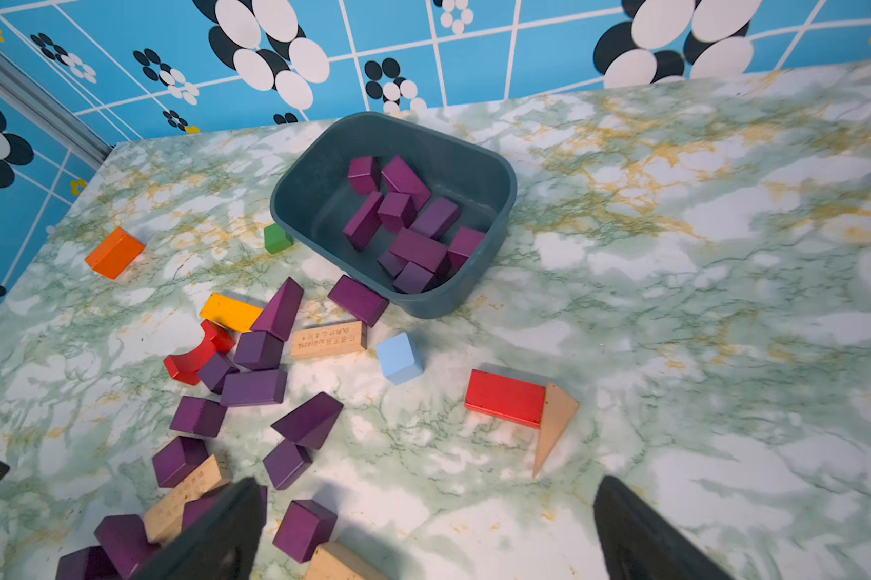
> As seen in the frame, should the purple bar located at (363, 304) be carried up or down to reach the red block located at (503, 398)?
down
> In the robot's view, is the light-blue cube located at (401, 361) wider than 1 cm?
yes
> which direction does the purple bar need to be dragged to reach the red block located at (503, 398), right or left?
right
